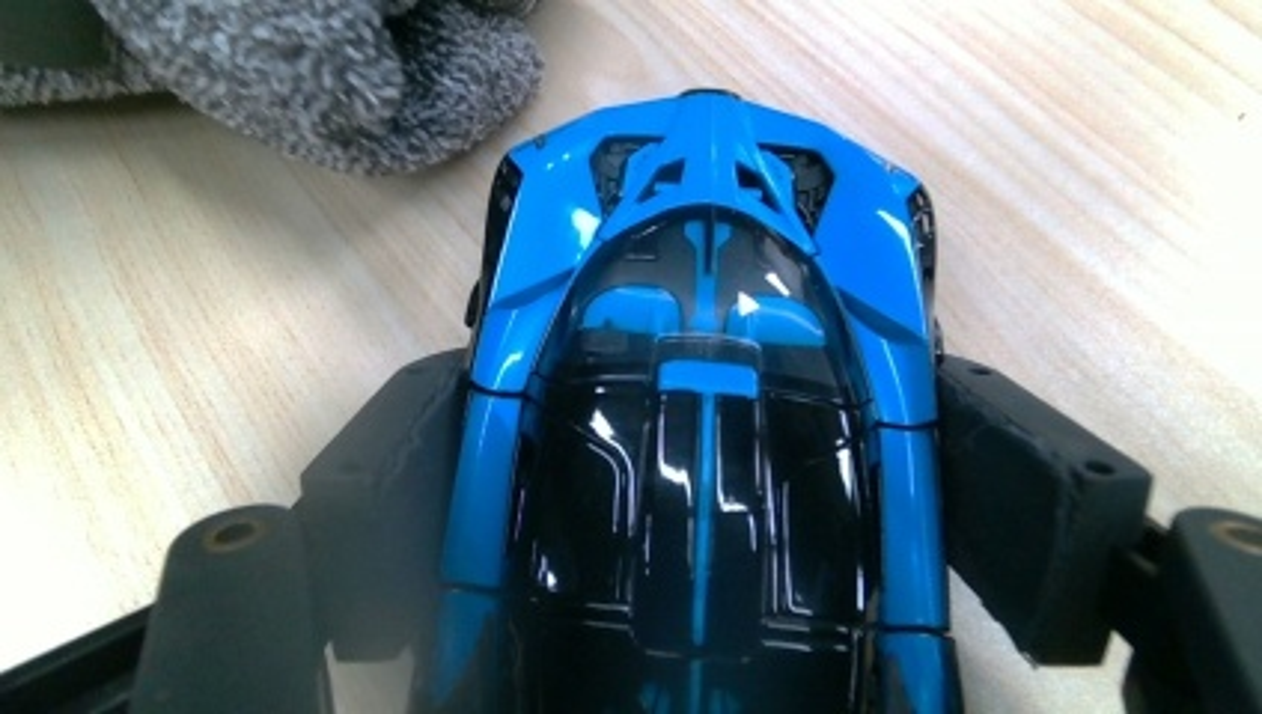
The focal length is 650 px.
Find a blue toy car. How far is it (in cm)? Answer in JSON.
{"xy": [694, 569], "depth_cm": 5.9}
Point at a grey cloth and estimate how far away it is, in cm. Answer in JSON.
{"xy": [370, 84], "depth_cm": 10.0}
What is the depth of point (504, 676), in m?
0.063
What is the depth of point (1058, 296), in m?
0.116
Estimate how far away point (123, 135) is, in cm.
13.3
